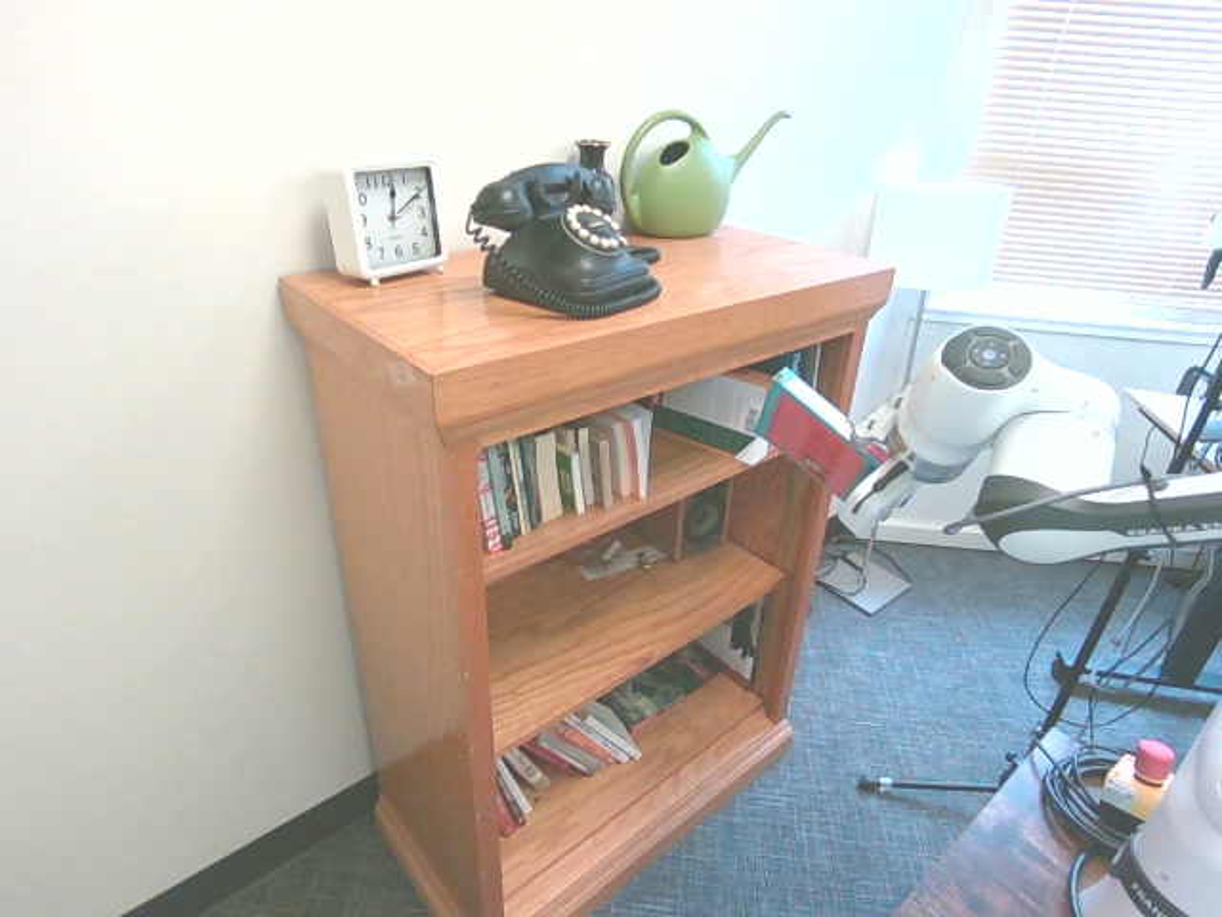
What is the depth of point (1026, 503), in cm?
62.9
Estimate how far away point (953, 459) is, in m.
0.740
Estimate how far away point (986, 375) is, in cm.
64.4
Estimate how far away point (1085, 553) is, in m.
0.632
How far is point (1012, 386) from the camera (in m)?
0.638
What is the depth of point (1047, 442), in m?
0.650
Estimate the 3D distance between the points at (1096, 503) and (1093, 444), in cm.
6.8
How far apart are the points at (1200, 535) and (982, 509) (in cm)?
15.0
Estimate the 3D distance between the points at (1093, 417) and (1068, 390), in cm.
3.1
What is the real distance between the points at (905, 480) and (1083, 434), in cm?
18.0
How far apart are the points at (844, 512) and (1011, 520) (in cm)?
20.8
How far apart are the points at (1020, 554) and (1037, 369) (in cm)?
15.8
